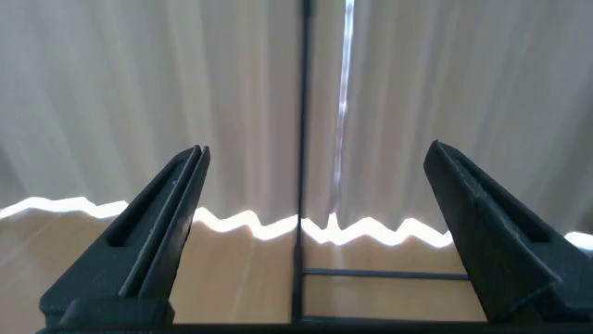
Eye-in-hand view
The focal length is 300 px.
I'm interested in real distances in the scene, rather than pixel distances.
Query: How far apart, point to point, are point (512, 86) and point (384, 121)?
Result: 350 mm
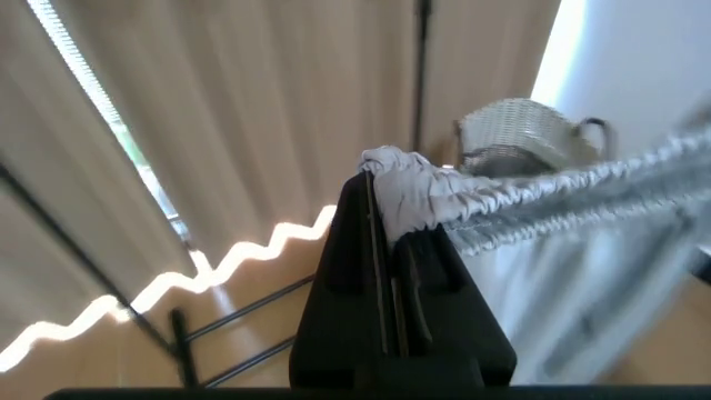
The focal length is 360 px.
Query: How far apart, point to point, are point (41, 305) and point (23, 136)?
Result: 542 mm
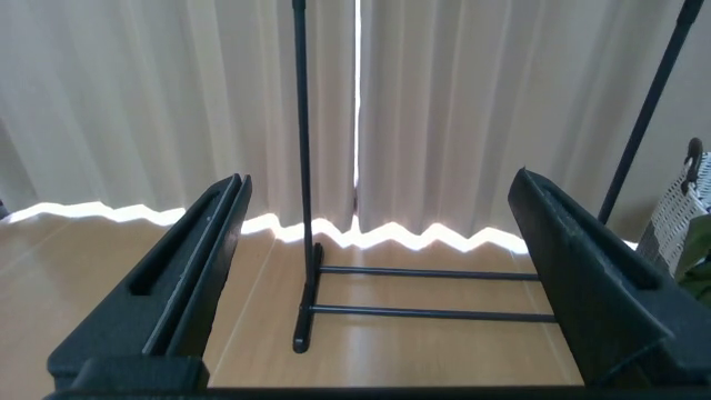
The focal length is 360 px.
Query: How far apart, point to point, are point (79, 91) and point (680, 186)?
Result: 1657 mm
